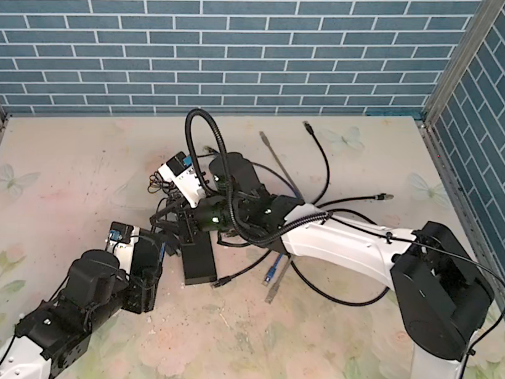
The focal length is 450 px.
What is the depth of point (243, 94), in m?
1.235
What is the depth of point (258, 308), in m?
0.902
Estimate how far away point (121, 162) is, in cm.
113.6
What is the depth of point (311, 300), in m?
0.908
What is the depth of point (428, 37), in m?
1.088
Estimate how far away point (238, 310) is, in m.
0.897
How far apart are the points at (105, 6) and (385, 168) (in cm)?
78.4
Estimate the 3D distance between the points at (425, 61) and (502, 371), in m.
0.709
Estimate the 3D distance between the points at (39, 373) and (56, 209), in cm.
53.9
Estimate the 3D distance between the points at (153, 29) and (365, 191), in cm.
63.9
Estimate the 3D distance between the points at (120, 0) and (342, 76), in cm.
58.9
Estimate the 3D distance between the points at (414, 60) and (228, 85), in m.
0.471
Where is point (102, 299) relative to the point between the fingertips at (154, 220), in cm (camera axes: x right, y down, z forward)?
-5.8, 8.7, -18.5
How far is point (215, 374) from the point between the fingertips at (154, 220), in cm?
30.0
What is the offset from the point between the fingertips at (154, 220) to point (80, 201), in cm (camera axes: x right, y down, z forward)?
-19.6, -1.3, 22.8
